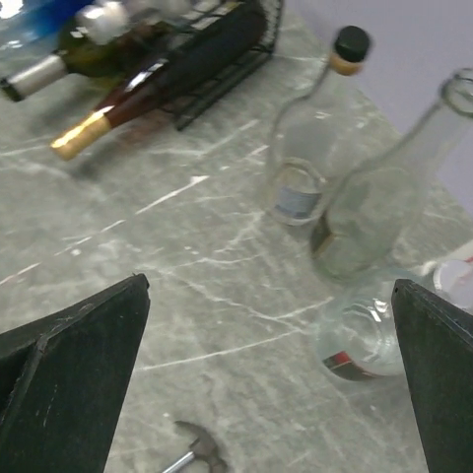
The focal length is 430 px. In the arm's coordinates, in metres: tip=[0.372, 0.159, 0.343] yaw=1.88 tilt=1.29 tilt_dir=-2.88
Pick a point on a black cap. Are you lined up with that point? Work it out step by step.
Black cap: pixel (352, 43)
Spot straight below the gripper: (227, 377)
Offset right in the picture ≈ 0.068 m
Offset up in the picture ≈ 0.212 m
Picture right, in the arm's axes = (cos(yaw), sin(yaw)) = (cos(1.88), sin(1.88)) = (-0.304, 0.953)
Picture up, in the arm's axes = (-sin(yaw), cos(yaw)) = (-0.953, -0.304)
Move = offset right · picture right + offset up · picture up = 0.068 · (-0.304, 0.953) + 0.212 · (-0.953, -0.304) = (-0.223, 0.000) m
New position = tip + move = (0.372, 0.159) + (-0.223, 0.000) = (0.149, 0.159) m
Length of the move = √((-0.223)² + 0.000²) = 0.223 m
Lined up (within 0.02 m)? 0.223 ≥ 0.02, so no
